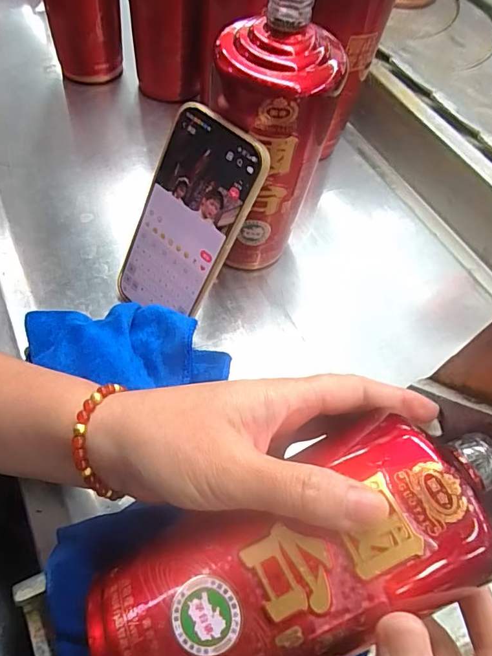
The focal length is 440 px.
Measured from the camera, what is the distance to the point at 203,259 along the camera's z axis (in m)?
0.319

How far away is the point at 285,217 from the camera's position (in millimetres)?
361

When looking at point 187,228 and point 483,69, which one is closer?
point 187,228

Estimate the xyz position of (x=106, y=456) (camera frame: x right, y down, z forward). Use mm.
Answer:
(-66, 59, 197)

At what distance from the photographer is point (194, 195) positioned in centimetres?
30.9

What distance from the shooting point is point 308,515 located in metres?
0.172

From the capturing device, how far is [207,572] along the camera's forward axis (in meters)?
0.178

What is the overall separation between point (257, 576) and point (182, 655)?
42 mm

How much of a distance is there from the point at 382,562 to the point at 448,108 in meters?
0.489

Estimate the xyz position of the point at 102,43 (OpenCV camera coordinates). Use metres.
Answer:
(-0.163, -0.311, 0.487)

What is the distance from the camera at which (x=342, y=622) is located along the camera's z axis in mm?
171

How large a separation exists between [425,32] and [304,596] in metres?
0.651

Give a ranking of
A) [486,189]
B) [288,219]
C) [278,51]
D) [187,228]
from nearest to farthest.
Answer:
1. [278,51]
2. [187,228]
3. [288,219]
4. [486,189]

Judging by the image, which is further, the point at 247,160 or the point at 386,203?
the point at 386,203

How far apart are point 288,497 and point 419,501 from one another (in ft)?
0.171

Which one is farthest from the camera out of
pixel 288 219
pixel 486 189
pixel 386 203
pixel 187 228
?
pixel 386 203

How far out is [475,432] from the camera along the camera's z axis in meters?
0.226

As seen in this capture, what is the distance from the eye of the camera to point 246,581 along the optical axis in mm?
173

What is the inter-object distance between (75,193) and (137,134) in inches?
4.28

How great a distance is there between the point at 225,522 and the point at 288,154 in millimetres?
230

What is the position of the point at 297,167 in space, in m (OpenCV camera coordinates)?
(0.032, -0.110, 0.317)

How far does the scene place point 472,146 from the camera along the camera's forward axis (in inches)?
18.40
